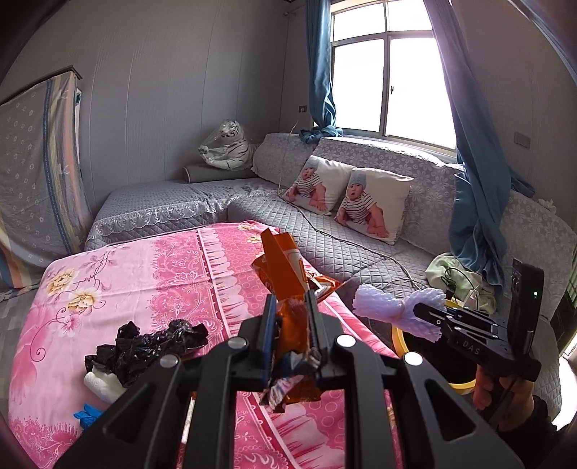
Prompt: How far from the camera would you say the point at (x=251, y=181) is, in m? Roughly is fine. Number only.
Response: 2.00

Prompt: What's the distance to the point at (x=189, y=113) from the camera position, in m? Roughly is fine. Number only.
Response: 1.79

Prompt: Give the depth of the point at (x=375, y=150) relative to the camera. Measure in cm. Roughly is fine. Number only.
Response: 128

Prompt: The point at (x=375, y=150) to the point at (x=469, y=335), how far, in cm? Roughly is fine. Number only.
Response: 139

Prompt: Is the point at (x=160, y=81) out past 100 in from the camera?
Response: Nope.

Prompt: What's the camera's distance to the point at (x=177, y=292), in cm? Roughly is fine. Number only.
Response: 39

